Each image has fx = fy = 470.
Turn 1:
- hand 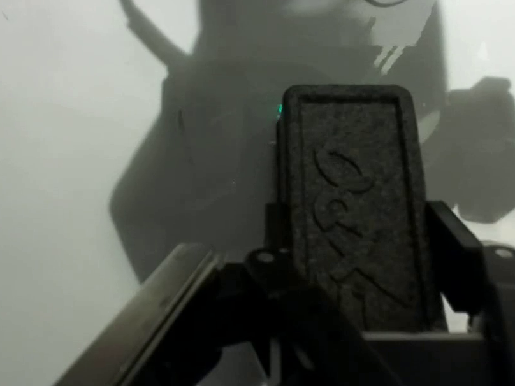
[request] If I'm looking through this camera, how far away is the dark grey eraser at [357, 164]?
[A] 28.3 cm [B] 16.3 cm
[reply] [B]
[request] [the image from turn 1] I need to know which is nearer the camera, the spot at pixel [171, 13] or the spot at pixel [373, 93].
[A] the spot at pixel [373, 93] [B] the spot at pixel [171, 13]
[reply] [A]
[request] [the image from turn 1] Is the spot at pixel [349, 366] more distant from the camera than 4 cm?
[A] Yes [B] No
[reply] [A]
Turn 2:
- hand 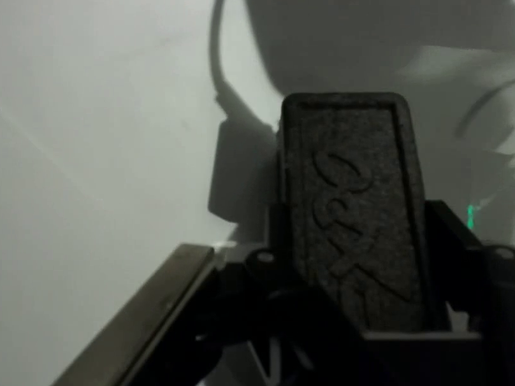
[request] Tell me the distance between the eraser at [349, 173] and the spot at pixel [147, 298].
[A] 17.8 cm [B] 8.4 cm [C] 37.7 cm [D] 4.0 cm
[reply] [B]
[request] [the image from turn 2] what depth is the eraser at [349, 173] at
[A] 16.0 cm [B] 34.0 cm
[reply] [A]
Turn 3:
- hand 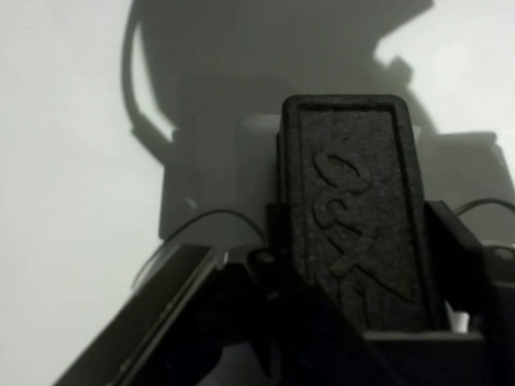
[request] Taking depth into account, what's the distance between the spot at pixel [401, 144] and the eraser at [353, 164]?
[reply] 2.0 cm.
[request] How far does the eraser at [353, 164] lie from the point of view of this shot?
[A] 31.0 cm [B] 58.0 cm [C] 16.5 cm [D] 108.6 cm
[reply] [C]
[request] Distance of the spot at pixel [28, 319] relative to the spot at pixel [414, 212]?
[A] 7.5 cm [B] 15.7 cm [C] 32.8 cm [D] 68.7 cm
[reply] [B]
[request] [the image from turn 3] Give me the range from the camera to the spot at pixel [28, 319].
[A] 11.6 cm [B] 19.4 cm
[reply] [B]
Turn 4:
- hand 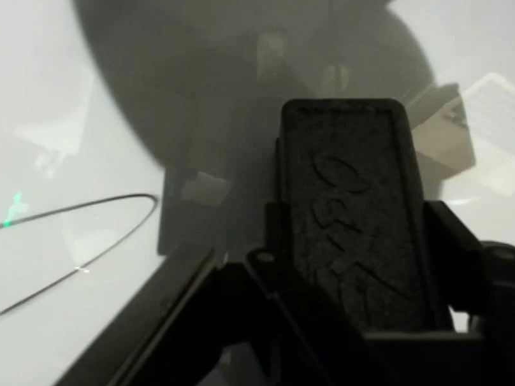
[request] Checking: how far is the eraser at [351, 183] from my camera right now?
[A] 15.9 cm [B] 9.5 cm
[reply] [A]
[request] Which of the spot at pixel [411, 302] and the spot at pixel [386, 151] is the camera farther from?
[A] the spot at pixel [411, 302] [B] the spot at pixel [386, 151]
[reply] [B]
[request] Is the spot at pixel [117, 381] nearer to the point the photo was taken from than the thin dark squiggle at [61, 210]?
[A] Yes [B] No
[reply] [A]
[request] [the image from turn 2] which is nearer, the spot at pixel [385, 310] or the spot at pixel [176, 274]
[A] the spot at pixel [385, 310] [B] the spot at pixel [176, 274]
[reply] [B]
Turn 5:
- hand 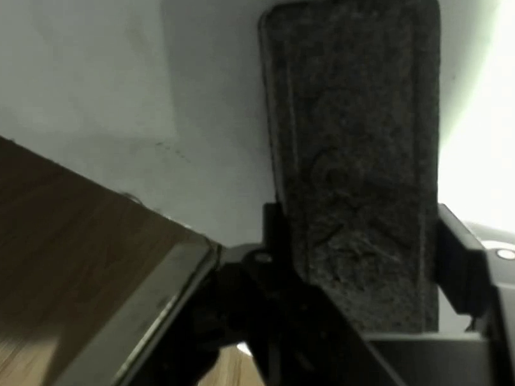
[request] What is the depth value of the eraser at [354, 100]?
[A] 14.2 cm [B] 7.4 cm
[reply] [A]
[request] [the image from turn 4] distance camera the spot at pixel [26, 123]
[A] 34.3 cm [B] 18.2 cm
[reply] [B]
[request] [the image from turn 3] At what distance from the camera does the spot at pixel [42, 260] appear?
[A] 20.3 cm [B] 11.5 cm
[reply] [A]
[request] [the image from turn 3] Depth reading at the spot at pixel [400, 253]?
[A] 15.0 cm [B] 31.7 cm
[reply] [A]
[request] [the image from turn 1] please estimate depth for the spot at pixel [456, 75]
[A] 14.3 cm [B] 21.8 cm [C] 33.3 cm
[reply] [B]
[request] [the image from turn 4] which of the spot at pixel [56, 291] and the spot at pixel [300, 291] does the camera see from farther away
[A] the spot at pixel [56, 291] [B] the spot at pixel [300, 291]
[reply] [A]
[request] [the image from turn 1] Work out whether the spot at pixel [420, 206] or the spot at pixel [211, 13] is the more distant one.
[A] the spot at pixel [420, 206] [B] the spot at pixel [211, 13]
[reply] [B]
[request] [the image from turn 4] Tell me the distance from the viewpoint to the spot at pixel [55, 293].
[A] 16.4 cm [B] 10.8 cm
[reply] [A]
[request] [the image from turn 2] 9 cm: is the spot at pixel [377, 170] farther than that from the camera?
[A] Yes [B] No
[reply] [A]
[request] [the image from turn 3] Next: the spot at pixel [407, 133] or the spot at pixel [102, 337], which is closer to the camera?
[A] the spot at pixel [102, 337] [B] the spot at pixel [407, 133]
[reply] [A]
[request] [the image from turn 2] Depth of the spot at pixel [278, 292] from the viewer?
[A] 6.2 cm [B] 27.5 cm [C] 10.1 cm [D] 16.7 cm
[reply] [C]
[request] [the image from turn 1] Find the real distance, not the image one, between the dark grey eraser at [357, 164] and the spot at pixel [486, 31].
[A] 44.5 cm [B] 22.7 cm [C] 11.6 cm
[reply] [C]
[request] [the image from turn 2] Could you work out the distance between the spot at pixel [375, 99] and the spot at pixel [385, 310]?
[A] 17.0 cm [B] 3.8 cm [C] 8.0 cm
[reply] [C]
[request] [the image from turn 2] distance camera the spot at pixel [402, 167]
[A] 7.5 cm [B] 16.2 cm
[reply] [B]
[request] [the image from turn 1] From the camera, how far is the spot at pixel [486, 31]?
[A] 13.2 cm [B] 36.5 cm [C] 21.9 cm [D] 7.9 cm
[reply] [C]
